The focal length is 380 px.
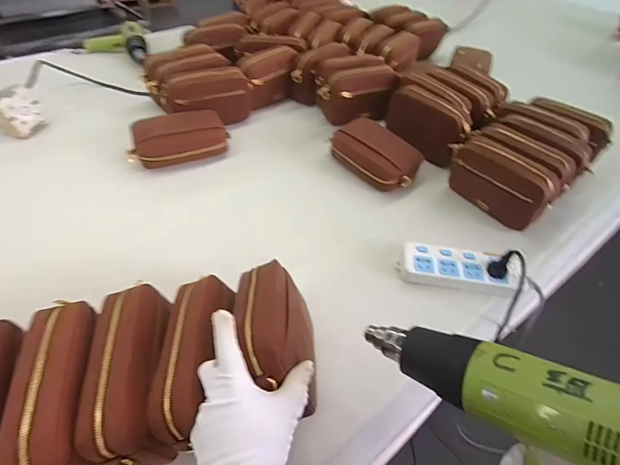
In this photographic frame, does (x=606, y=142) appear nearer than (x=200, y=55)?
Yes

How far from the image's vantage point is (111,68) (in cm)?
103.7

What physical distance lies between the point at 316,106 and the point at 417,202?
15.19 inches

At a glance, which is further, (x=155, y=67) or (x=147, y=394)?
(x=155, y=67)

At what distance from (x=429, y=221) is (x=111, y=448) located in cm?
64.9

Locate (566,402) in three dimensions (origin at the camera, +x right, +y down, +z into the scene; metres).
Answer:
(0.195, 0.129, 0.288)

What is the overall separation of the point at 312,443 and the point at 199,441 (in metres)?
0.188

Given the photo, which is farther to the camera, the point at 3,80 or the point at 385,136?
the point at 3,80

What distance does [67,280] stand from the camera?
66.4 cm

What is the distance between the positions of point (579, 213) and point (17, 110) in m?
1.152

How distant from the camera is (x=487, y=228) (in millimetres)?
751

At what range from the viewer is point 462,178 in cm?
77.0

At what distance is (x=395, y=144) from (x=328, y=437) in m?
0.564

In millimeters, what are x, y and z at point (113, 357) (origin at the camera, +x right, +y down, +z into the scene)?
(-207, 132, 399)

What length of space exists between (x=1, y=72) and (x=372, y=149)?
102.4 centimetres

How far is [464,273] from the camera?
62.8 centimetres

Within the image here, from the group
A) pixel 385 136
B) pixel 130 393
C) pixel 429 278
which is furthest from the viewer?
pixel 385 136

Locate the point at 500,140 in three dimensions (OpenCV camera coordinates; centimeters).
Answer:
(36.7, -17.8, 72.9)

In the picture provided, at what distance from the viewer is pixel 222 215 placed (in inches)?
29.78

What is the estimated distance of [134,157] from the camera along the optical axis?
76.7cm

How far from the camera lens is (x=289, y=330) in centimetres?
41.6

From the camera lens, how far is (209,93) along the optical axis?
842 mm

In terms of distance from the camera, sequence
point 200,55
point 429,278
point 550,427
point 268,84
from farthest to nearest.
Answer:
point 268,84
point 200,55
point 429,278
point 550,427
